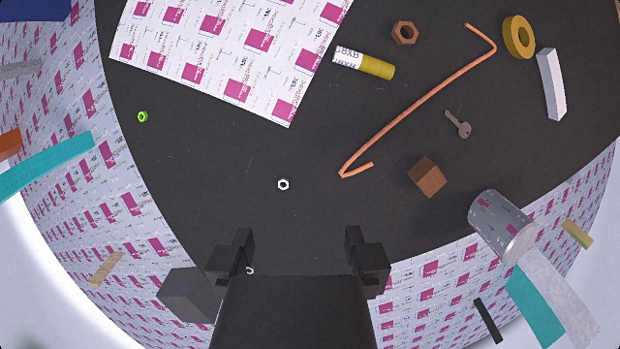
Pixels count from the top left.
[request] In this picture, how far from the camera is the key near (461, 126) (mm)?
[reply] ~238 mm
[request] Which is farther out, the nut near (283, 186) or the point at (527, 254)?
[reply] The point at (527, 254)
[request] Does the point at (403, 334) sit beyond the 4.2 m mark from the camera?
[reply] No
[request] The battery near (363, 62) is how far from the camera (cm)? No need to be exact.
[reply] ~20 cm
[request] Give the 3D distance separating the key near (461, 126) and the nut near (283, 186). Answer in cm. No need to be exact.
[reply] ~25 cm
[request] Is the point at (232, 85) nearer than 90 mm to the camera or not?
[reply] No
